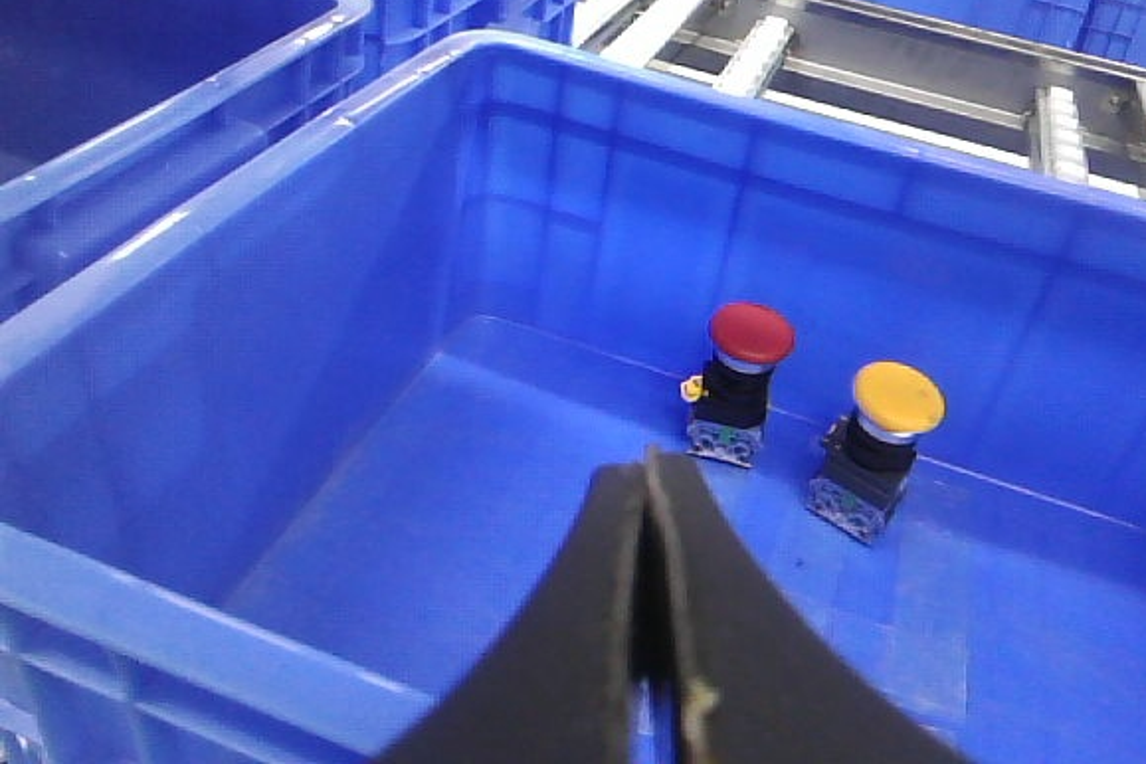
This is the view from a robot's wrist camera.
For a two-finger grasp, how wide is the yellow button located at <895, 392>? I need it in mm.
I'd put it at 37 mm.

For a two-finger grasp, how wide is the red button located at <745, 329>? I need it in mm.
I'd put it at 36 mm.

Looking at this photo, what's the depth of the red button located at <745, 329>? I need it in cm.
I'd say 42.5 cm.

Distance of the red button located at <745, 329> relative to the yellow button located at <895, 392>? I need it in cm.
6.9 cm

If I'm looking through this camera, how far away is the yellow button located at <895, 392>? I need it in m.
It's roughly 0.400 m from the lens.

